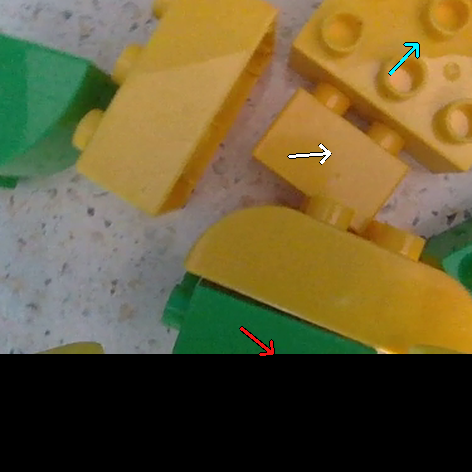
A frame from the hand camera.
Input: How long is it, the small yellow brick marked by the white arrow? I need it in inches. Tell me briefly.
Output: I'd guess 1.2in.
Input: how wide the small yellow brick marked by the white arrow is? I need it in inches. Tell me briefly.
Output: Just about 0.7in.
